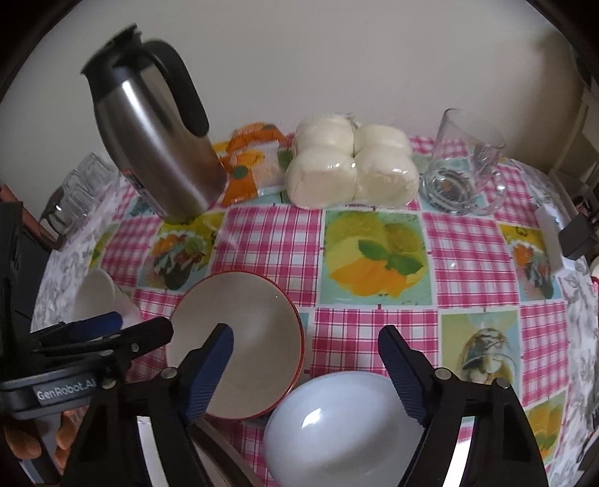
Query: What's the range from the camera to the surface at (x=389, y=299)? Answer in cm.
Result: 20.9
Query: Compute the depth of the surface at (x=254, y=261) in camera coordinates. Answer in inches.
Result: 9.7
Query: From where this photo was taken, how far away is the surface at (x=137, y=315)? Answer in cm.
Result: 22.7
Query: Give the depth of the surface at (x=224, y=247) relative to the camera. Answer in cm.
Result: 26.0
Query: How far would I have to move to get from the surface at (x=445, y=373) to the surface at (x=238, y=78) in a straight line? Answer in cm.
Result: 42.7
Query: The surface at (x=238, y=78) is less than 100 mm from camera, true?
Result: No.
